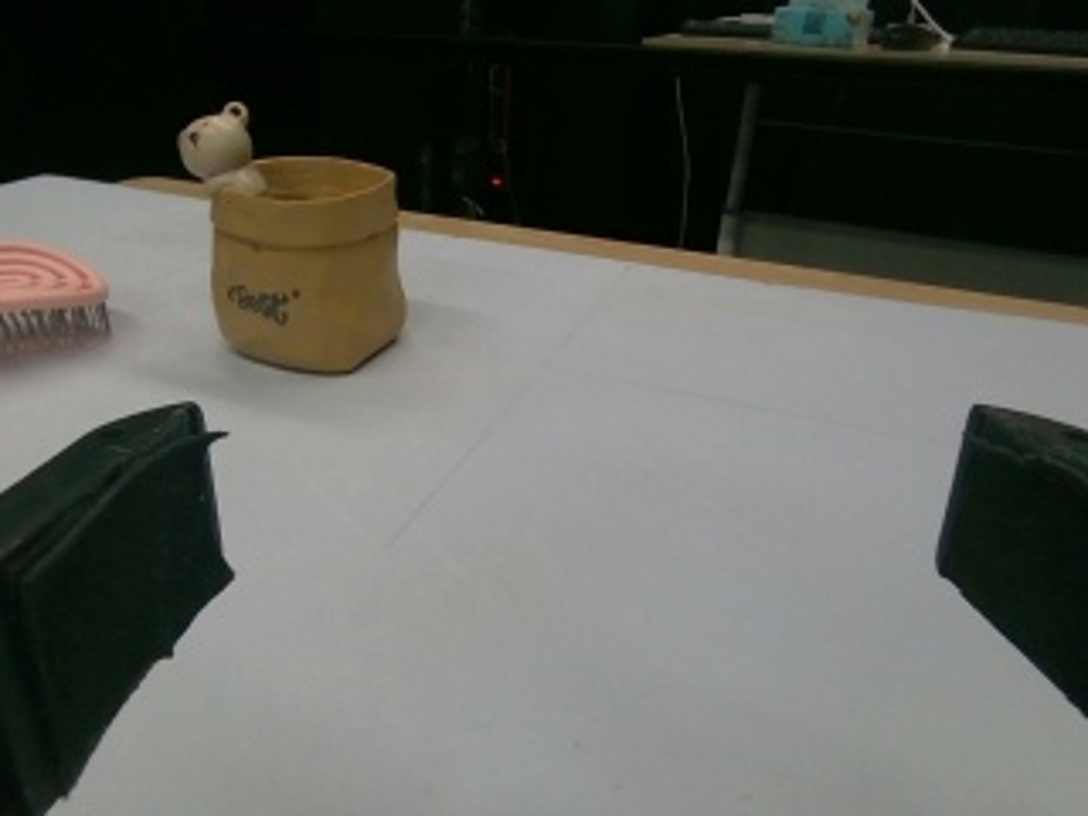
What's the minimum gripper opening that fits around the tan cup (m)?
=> 0.075
